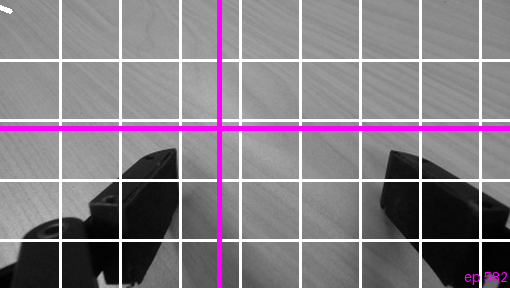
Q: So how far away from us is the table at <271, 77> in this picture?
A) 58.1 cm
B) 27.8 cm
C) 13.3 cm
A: C) 13.3 cm
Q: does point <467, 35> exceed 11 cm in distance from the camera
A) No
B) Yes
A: B) Yes
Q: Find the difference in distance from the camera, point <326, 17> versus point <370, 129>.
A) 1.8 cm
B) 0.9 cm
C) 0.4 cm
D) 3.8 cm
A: D) 3.8 cm
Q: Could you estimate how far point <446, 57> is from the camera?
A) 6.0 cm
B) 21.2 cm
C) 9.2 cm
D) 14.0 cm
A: D) 14.0 cm
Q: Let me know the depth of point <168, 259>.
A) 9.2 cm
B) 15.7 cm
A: A) 9.2 cm
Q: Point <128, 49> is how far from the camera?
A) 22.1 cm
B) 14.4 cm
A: B) 14.4 cm
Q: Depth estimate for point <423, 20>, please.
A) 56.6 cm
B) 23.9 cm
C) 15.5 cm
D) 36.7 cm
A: C) 15.5 cm
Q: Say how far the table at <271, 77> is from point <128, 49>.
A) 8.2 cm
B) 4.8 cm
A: A) 8.2 cm
